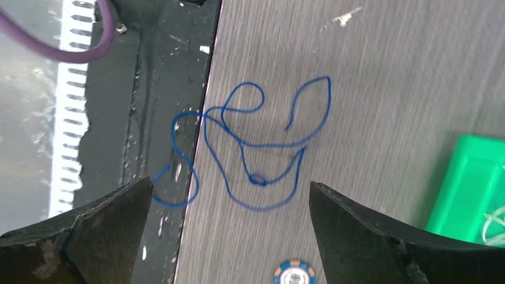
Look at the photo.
Q1. In the unaltered camera image, is the blue-and-white chip near (293, 274) to the right or left of the gripper?
A1. right

Q2. Turning the camera which way, left or right, would succeed in moving the green tray near (471, 194) toward the centre of the frame?
A2. right

Q3. If a conveyor moved the blue-and-white chip near (293, 274) sideways until it reached the gripper, would it carry the blue-and-white chip near (293, 274) left or right in the camera image?
A3. left

